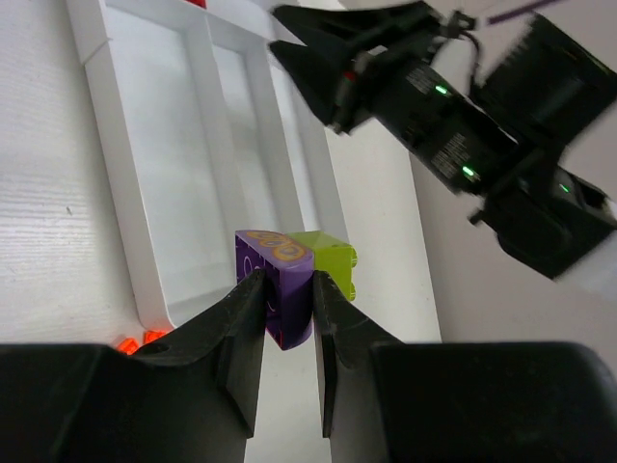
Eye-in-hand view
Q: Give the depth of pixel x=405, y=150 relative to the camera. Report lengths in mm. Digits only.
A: 800
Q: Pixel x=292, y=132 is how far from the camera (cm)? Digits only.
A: 46.7
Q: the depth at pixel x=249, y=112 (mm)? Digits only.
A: 409
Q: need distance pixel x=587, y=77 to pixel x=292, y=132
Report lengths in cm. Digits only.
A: 31.1
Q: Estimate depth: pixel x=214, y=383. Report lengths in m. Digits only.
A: 0.067
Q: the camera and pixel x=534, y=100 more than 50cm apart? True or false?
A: false
